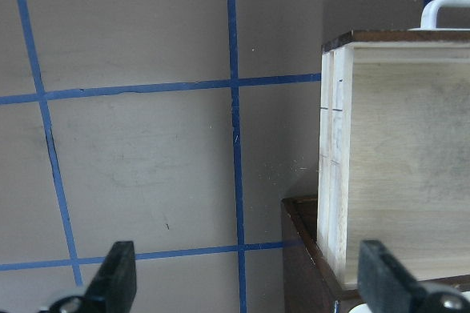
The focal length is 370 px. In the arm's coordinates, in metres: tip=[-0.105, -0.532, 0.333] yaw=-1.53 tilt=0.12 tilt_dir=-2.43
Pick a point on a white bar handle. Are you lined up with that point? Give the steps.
White bar handle: at (451, 1)
Going straight down, the gripper lands at: (215, 107)
Offset right in the image: about 0.205 m
Offset up in the image: about 0.111 m
Image right, in the arm's axes = (cos(yaw), sin(yaw)) = (cos(-1.53), sin(-1.53)) = (0.041, -0.999)
Image up, in the arm's axes = (-sin(yaw), cos(yaw)) = (0.999, 0.041)
Move = offset right * image right + offset up * image up = 0.205 * (0.041, -0.999) + 0.111 * (0.999, 0.041) = (0.119, -0.200) m
New position = tip + move = (-0.105, -0.532) + (0.119, -0.200) = (0.014, -0.732) m
Length of the move = sqrt(0.119^2 + (-0.200)^2) = 0.233 m
Lined up (within 0.02 m)? 0.233 >= 0.02, so no
